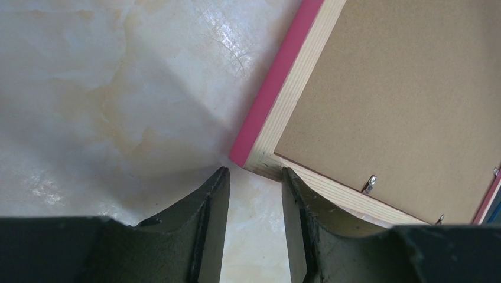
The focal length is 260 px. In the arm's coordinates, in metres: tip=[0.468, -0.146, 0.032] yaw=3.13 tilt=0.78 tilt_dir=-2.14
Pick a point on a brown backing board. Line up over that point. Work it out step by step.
Brown backing board: pixel (395, 118)
Where the gripper would land: (254, 174)
Error right in the image ~ 0.133 m
Error up in the image ~ 0.025 m
Image right, in the arm's axes = (cos(yaw), sin(yaw)) = (cos(3.13), sin(3.13)) = (-1.000, 0.012)
Image up, in the arm's axes = (-sin(yaw), cos(yaw)) = (-0.012, -1.000)
Move = error right * image right + error up * image up = 0.133 * (-1.000, 0.012) + 0.025 * (-0.012, -1.000) = (-0.133, -0.023) m
Target = tip + move = (0.468, -0.146) + (-0.133, -0.023) = (0.335, -0.169) m
Distance to move = sqrt((-0.133)**2 + (-0.023)**2) = 0.135 m
Lined up before the move (within 0.02 m)? 0.135 >= 0.02, so no
